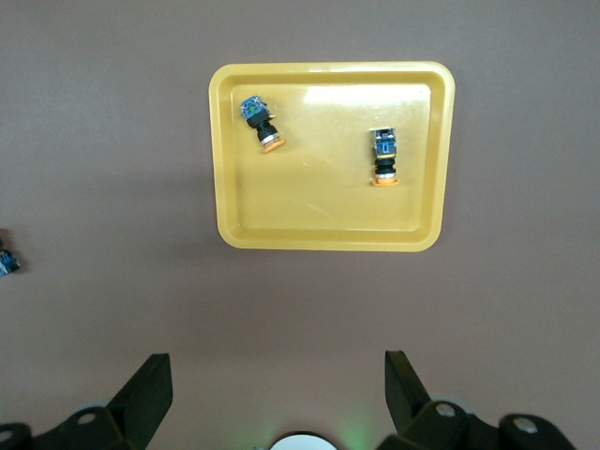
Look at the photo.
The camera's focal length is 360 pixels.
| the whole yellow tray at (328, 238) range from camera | 22 inches |
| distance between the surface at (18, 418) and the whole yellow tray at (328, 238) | 29 inches |
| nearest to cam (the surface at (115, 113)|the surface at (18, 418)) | the surface at (115, 113) |
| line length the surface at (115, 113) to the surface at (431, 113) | 18 inches |
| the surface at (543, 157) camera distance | 20 inches |
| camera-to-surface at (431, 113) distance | 20 inches |
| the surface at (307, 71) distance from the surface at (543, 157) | 14 inches |
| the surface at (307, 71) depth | 19 inches |
